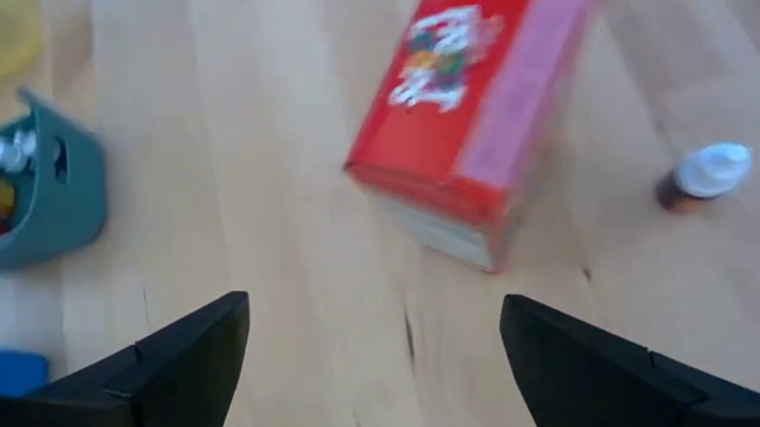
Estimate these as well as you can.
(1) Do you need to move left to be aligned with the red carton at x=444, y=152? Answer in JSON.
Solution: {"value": false}
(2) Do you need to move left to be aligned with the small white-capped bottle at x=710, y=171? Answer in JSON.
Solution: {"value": false}
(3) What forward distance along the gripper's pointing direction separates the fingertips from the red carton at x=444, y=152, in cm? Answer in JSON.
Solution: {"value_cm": 1.2}
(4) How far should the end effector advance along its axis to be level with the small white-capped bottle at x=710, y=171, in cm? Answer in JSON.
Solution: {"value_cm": 5.9}
